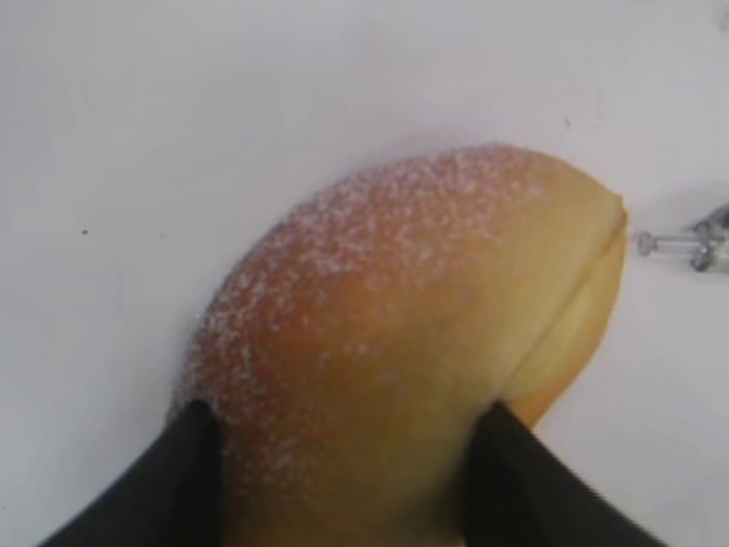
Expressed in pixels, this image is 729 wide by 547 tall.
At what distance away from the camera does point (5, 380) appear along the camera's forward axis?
165mm

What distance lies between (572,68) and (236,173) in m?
0.076

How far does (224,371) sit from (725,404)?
4.34 inches

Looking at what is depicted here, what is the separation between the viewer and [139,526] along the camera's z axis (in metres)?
0.080

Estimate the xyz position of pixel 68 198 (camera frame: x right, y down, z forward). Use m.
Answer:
(-0.068, -0.017, 0.160)

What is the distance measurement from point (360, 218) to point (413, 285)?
1.6cm

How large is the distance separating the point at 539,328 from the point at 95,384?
105 millimetres

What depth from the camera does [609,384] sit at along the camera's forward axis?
16.0 cm

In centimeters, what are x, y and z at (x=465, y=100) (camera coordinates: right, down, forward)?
(2.2, -3.7, 15.5)

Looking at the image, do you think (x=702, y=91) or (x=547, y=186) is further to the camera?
(x=702, y=91)

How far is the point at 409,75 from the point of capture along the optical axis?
0.155 metres

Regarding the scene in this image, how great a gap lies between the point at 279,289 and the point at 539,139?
71mm

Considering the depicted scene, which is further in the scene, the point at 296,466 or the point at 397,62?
the point at 397,62

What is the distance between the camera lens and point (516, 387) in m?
0.116

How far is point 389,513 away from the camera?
4.34 inches

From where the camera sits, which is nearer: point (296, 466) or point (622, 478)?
point (296, 466)

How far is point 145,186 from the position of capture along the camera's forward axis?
0.159m

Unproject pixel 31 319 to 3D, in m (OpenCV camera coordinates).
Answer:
(-0.078, 0.011, 0.163)

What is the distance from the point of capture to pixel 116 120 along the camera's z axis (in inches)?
6.21

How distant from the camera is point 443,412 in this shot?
0.360 ft
